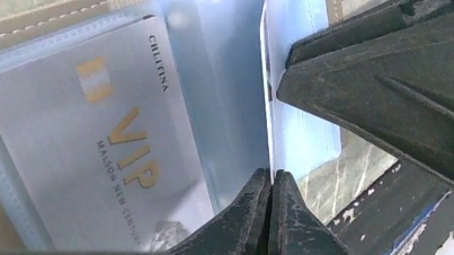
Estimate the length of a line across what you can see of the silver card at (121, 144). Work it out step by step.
Actual size ≈ 5.2 cm
Edge pixels: (22, 181), (189, 120)
Apparent size = √((189 − 22)² + (181 − 120)²) = 178 px
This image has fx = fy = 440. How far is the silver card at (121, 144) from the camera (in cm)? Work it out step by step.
Distance from the camera = focal length × actual size / apparent size = 440 × 5.2 / 178 = 12.9 cm
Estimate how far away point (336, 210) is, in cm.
24.6
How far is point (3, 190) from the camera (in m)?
0.12
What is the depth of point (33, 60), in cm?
11.2
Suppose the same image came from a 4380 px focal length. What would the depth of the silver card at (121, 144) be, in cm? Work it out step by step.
Distance from the camera = focal length × actual size / apparent size = 4380 × 5.2 / 178 = 128.0 cm
